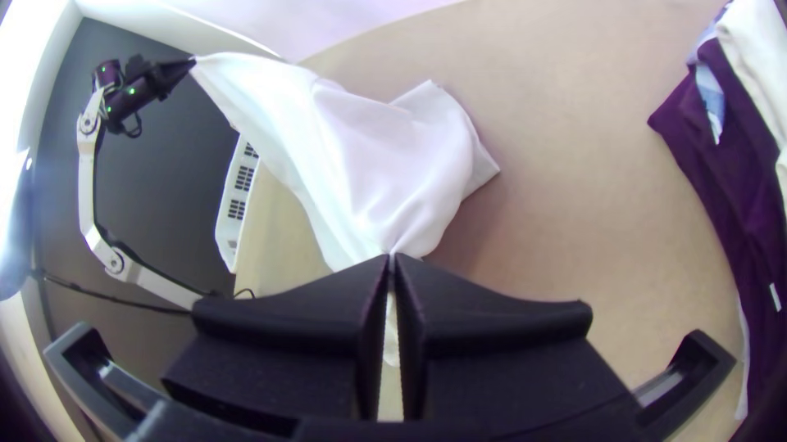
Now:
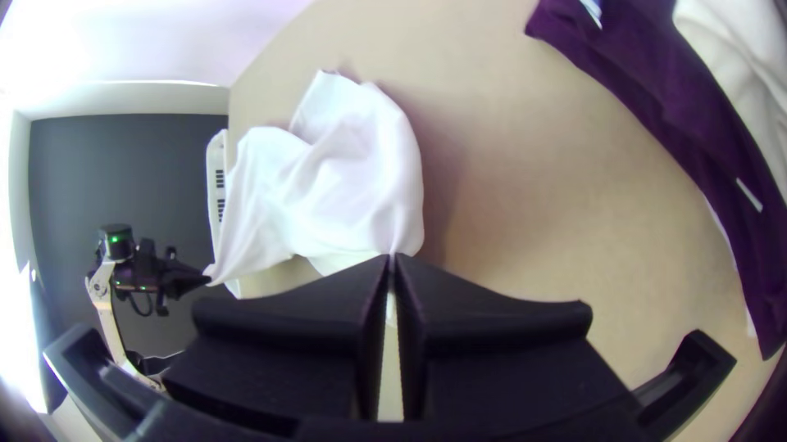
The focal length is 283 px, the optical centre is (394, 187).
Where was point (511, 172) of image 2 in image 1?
[602, 242]
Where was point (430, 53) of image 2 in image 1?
[554, 107]
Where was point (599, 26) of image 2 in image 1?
[716, 142]
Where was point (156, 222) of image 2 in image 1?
[169, 165]
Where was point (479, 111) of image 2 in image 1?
[589, 178]
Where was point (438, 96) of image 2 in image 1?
[553, 151]
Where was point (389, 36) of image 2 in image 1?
[513, 74]
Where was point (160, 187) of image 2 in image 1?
[184, 133]
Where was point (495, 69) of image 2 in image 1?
[612, 144]
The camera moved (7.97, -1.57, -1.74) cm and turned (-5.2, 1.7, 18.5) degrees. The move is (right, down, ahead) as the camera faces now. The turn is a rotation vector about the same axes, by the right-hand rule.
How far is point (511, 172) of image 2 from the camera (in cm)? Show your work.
In image 1: (602, 242)
Lens distortion: too large to triangulate
Depth ≈ 20.9 cm
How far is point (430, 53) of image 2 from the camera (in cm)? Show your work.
In image 1: (554, 107)
Lens distortion: too large to triangulate
Depth ≈ 25.0 cm
